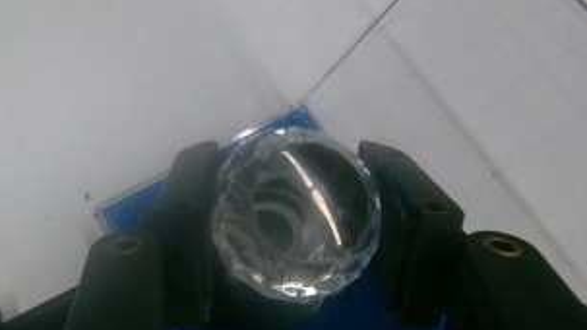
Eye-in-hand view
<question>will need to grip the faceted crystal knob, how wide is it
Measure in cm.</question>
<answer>3.4 centimetres.</answer>
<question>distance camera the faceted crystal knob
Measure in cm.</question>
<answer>8.9 centimetres.</answer>
